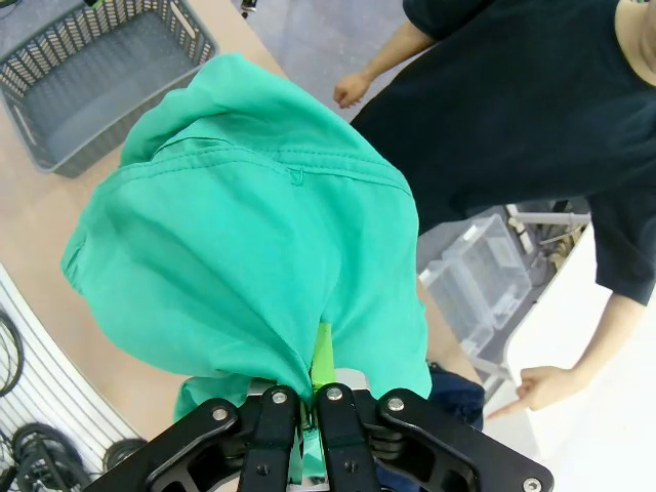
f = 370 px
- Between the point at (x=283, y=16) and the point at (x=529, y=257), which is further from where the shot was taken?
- The point at (x=529, y=257) sits farther back.
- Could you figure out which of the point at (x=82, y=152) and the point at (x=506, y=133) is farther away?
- The point at (x=506, y=133) is deeper.
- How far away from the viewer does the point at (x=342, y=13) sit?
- Looks like 157.8 centimetres.
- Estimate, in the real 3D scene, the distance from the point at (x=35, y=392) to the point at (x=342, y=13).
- Around 192.5 centimetres.
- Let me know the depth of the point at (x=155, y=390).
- Roughly 54.9 centimetres.
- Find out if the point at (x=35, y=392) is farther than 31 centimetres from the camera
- yes
